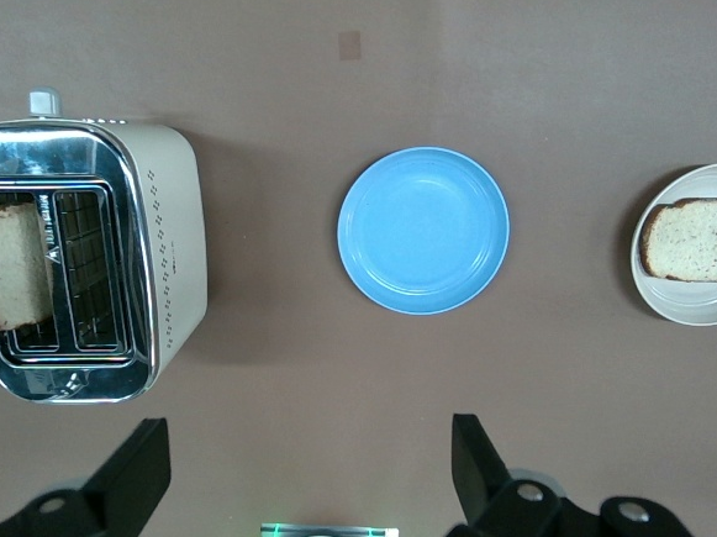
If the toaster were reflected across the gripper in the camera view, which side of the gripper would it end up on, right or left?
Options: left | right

right

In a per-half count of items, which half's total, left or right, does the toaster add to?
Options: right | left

left

